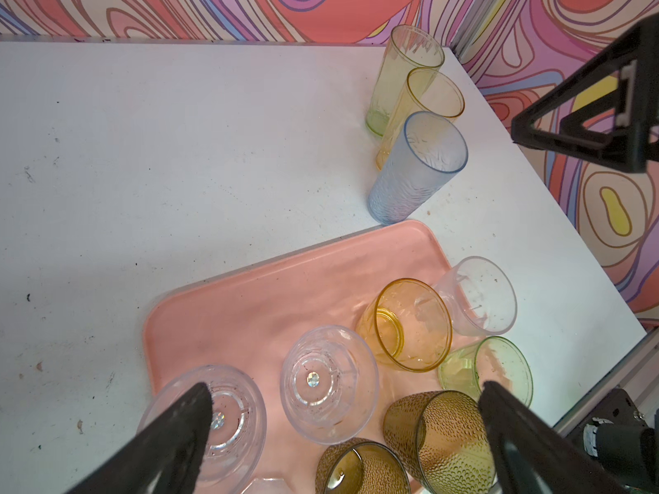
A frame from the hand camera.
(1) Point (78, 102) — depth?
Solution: 37.5 cm.
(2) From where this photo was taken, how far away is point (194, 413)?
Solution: 8.9 cm.
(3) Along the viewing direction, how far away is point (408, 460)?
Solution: 22.7 cm.
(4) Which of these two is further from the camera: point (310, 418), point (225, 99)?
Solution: Point (225, 99).
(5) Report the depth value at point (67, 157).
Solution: 34.4 cm.
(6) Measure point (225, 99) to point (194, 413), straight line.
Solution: 45.1 cm.
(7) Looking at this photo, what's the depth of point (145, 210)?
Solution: 34.0 cm.
